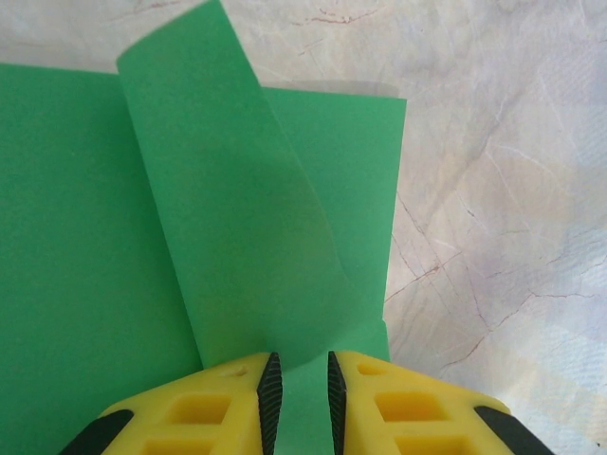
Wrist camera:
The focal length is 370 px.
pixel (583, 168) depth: 7 in
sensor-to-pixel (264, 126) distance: 3 in
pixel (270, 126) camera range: 3 in
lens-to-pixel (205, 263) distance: 3 in
